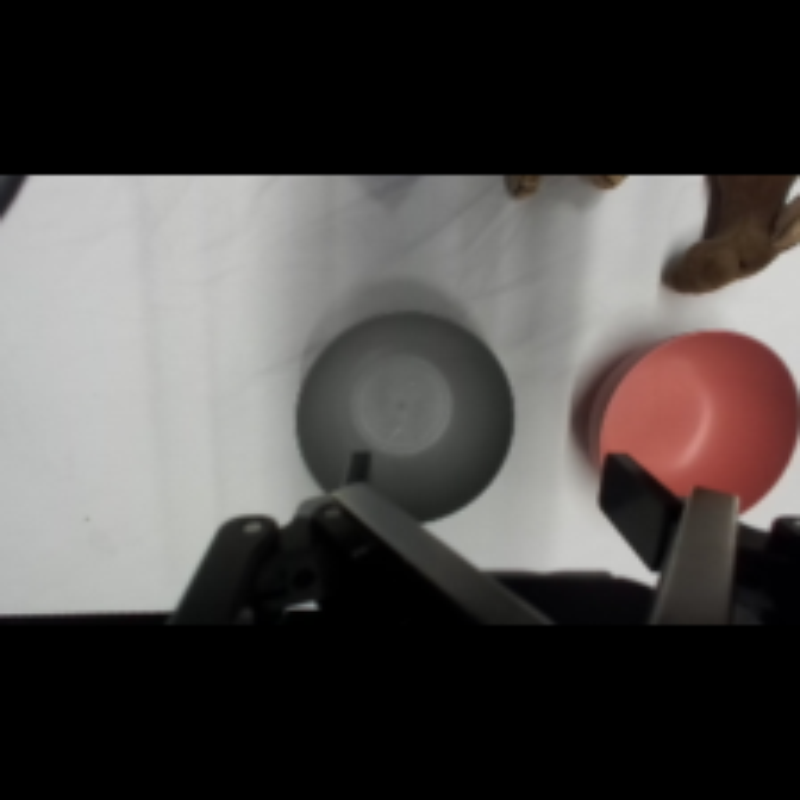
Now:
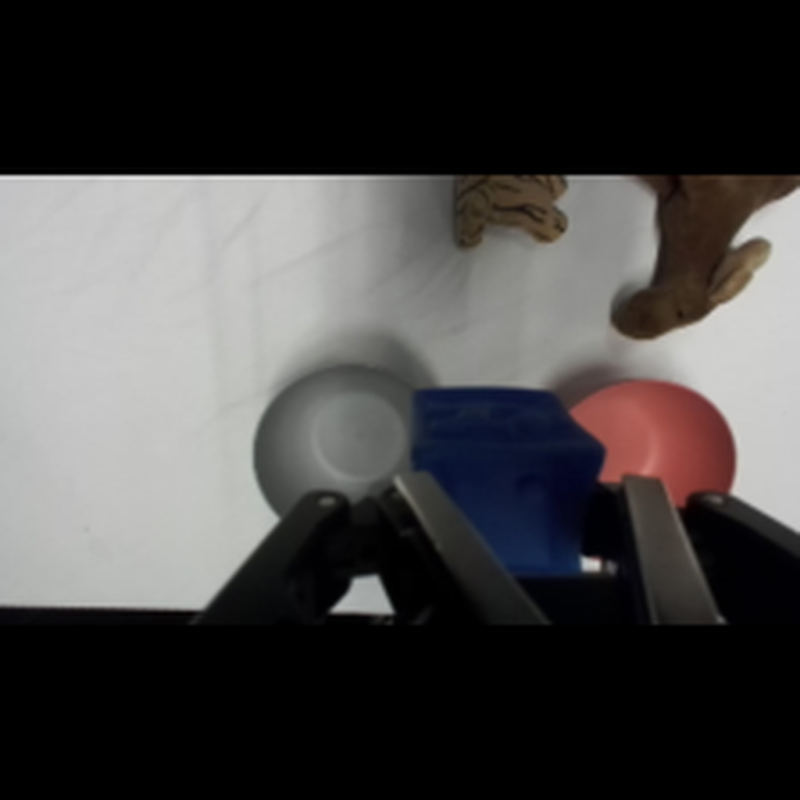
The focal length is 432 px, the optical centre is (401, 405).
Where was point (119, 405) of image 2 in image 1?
[133, 372]
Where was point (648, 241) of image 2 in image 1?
[697, 197]
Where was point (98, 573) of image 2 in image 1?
[99, 569]
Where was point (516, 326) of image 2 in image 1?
[567, 284]
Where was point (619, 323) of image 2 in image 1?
[673, 279]
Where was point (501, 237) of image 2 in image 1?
[558, 184]
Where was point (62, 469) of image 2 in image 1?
[62, 448]
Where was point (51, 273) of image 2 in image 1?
[61, 220]
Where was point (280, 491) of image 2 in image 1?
[322, 460]
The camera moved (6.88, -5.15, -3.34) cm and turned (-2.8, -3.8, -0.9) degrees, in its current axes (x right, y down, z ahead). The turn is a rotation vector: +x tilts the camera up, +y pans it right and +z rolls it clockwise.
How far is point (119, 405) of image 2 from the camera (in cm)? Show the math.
Same point in image 1: (133, 372)
Lens distortion: small
Corrected for the turn = (133, 372) rotated by (2.8, 3.8, 0.9) degrees = (171, 348)
Parallax in y = 348 - 405 = -57 px
Pixels from centre = 348 - 405 = -57 px
Depth = (focal length * move down - pixels from centre * move ahead) / parallax = (432 * (-5.15) - (-57) * (-3.34)) / (-57) = (-2224.8 - 190.38) / (-57) = -2415.18 / (-57) = 42.4 cm
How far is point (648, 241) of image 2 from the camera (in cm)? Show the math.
Same point in image 1: (697, 197)
Lens distortion: small
Corrected for the turn = (697, 197) rotated by (2.8, 3.8, 0.9) degrees = (753, 164)
Parallax in x = 753 - 648 = 105 px
Pixels from centre = 753 - 401 = 352 px
Depth = (focal length * move right - pixels from centre * move ahead) / parallax = (432 * 6.88 - 352 * (-3.34)) / 105 = (2972.16 - (-1175.68)) / 105 = 4147.84 / 105 = 39.5 cm
